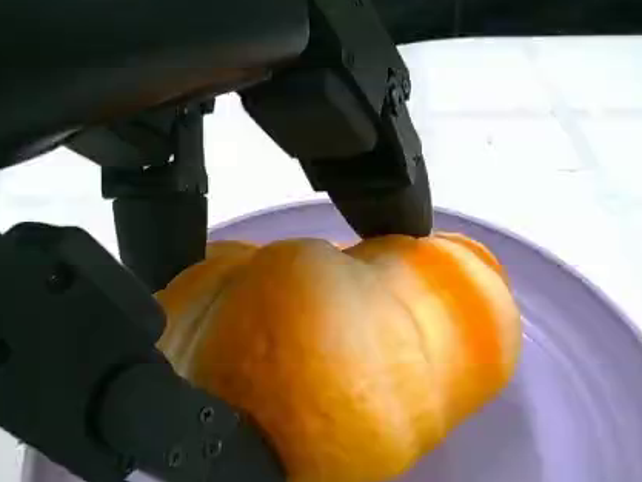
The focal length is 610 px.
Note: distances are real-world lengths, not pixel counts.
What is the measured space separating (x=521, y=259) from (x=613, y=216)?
87 mm

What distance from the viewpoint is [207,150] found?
1.148ft

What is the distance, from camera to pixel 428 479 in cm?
19.1

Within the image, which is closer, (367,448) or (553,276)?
(367,448)

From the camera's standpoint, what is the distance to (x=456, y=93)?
1.284 ft

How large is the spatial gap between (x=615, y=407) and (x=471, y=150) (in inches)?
7.02

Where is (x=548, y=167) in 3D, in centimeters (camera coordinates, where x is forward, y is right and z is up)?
(32.4, 12.2, 4.0)

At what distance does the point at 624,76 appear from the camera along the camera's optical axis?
1.312 feet

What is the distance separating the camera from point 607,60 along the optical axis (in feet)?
1.368

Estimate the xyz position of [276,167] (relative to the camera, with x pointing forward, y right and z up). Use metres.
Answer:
(0.335, -0.025, 0.041)

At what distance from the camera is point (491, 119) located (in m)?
0.363

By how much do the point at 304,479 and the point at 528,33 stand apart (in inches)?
23.11

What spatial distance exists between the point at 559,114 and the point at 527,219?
0.109m

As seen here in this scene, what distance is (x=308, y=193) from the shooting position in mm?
314

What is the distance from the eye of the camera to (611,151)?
1.092ft

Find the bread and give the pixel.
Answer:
(342, 353)

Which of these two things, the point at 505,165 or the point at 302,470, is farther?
the point at 505,165

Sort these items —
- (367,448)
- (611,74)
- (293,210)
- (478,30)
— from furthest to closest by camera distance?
(478,30), (611,74), (293,210), (367,448)
